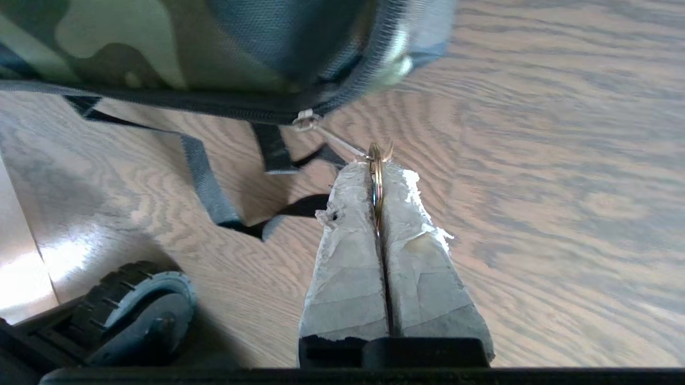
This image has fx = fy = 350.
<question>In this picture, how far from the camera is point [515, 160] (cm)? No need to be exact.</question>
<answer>25 centimetres</answer>
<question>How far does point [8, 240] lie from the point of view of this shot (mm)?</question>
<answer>711 millimetres</answer>
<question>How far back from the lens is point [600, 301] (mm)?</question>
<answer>265 millimetres</answer>
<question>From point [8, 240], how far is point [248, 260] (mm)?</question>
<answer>653 millimetres</answer>
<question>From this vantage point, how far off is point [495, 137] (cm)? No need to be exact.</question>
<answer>25 centimetres</answer>
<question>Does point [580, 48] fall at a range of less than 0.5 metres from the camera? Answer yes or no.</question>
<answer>yes</answer>
